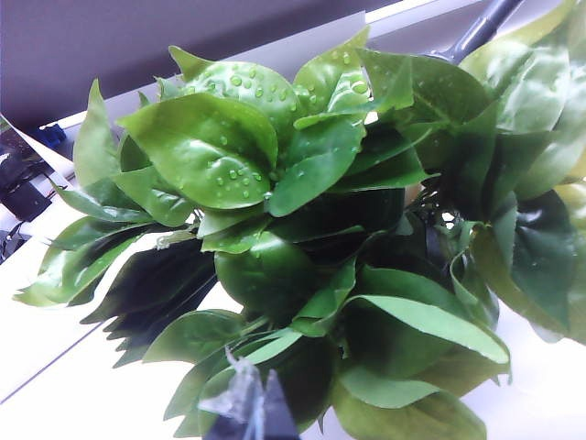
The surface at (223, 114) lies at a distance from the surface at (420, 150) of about 0.090 m.
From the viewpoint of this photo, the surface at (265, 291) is 0.185 m away.
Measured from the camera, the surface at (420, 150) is 0.189 m away.
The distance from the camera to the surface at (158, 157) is 0.184 m.
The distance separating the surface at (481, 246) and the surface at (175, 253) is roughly 0.161 m.
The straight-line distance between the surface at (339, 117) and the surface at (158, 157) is 0.081 m.
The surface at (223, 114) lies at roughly 0.186 m from the camera.
